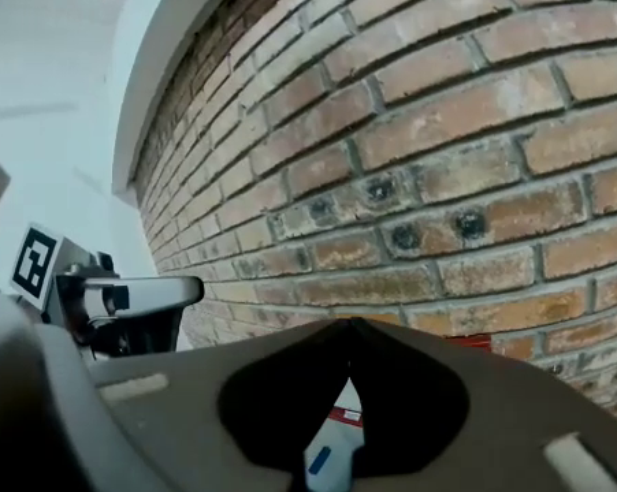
**Question:** Checking: how far is the surface at (508, 249) from the surface at (215, 84)? Roughly is fine.
**Answer:** 59 centimeters.

**Question:** Checking: how far is the surface at (204, 305) from the surface at (309, 37)? Roughly is fine.
**Answer:** 82 centimeters.

**Question:** Checking: how far is the surface at (246, 215) from the surface at (524, 208)? Roughly is fine.
**Answer:** 43 centimeters.

**Question:** Tell me the depth offset from the surface at (508, 249) to the surface at (204, 305). Roughly is fine.
**Answer:** 58 centimeters.

